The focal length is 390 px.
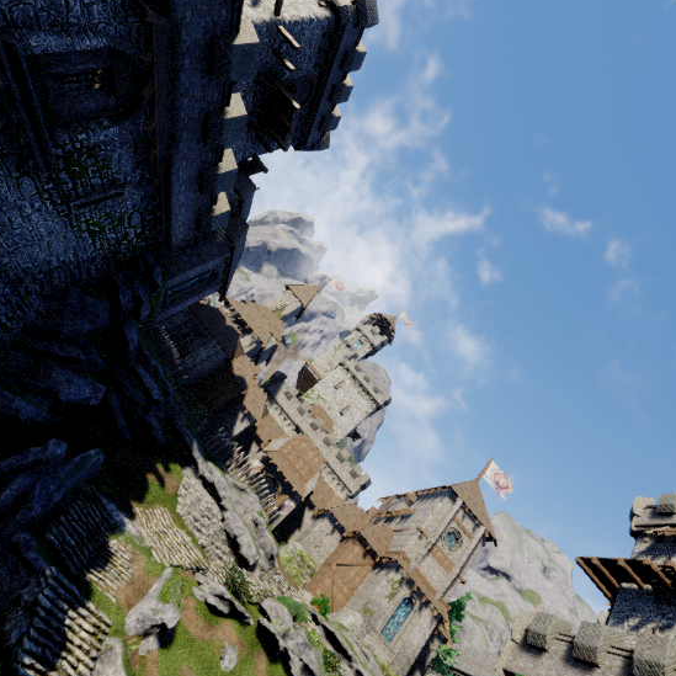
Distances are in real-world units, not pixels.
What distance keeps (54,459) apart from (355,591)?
27426 millimetres

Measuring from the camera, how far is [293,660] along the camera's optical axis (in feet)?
72.0

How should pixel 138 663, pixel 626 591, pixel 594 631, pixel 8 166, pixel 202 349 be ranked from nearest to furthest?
pixel 8 166 → pixel 138 663 → pixel 594 631 → pixel 626 591 → pixel 202 349

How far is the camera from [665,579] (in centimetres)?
2350

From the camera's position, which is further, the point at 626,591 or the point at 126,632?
the point at 626,591

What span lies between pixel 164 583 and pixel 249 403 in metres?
22.5

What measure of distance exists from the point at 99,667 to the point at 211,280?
73.6 ft

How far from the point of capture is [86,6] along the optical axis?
1168cm

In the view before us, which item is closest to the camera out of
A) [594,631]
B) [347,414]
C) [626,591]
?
[594,631]

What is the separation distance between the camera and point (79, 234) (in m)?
18.1

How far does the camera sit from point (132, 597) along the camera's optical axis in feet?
60.0

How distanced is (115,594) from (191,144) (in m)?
20.1

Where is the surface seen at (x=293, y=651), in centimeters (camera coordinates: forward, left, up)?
(2189, 248, -1780)

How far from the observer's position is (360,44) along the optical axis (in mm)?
28766

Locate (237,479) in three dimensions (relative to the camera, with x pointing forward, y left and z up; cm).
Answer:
(3165, 804, -1141)

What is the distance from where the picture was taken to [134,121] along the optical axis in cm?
1540

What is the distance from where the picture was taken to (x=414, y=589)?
3269cm

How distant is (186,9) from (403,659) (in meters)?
41.4

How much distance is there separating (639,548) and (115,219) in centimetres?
3990

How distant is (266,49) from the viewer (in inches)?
951

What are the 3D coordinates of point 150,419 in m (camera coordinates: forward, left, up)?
(26.21, 12.18, -5.37)

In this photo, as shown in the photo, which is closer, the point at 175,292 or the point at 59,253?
the point at 59,253
